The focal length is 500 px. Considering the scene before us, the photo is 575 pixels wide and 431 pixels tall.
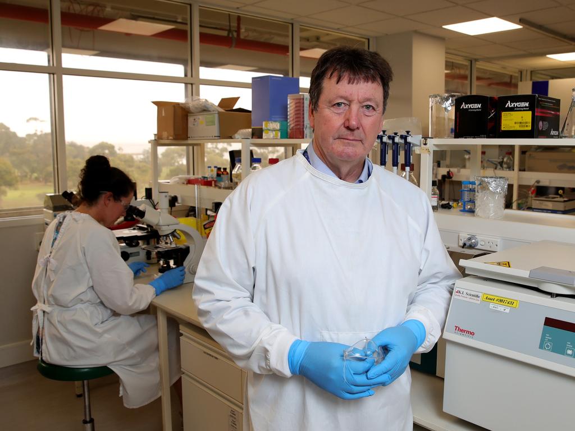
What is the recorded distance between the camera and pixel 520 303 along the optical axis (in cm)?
119

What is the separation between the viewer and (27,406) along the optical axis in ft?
9.68

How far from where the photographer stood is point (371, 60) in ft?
4.13

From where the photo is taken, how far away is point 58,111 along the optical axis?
382 centimetres

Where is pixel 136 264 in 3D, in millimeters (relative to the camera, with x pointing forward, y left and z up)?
(2885, 872, -283)

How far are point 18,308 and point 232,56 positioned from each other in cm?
301

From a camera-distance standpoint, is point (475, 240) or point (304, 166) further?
point (475, 240)

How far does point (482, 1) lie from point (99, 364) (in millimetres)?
4346

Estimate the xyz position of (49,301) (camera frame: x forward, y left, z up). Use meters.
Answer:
(2.28, 1.09, -0.39)

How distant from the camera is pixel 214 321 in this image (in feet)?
4.03

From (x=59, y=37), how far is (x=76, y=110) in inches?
22.0

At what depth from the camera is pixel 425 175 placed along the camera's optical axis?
6.03 ft

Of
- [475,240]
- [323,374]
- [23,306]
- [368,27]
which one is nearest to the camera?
[323,374]

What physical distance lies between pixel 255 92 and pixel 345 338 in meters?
1.66

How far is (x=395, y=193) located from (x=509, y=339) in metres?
0.46

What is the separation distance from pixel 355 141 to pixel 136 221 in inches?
96.5

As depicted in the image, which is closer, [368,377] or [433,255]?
[368,377]

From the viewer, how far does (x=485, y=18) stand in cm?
514

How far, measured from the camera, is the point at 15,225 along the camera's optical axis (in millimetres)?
3545

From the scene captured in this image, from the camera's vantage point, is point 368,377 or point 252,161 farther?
point 252,161

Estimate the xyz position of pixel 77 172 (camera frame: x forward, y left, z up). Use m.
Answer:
(4.01, 1.69, 0.34)

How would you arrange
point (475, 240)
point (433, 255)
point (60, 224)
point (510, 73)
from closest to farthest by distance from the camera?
point (433, 255) < point (475, 240) < point (60, 224) < point (510, 73)

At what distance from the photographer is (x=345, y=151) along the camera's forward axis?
124 centimetres
